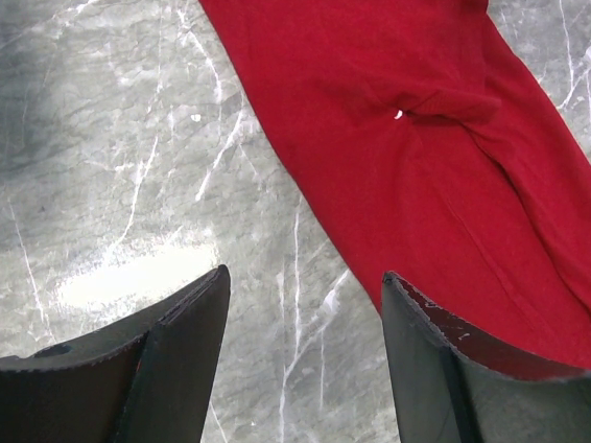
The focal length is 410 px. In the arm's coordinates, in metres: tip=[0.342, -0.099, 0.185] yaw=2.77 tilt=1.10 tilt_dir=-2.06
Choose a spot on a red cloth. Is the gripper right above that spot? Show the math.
Red cloth: pixel (471, 194)
Spot straight below the gripper: (261, 298)
Gap right in the image ≈ 0.180 m
Gap up in the image ≈ 0.094 m
Image right, in the arm's axes = (cos(yaw), sin(yaw)) = (cos(2.77), sin(2.77)) = (-0.932, 0.363)
Image up, in the arm's axes = (-sin(yaw), cos(yaw)) = (-0.363, -0.932)
Move = gap right × image right + gap up × image up = 0.180 × (-0.932, 0.363) + 0.094 × (-0.363, -0.932) = (-0.202, -0.022) m
Target = tip + move = (0.342, -0.099) + (-0.202, -0.022) = (0.140, -0.121) m
Distance to move = √((-0.202)² + (-0.022)²) = 0.203 m
Lined up (within 0.02 m)? 0.203 ≥ 0.02, so no
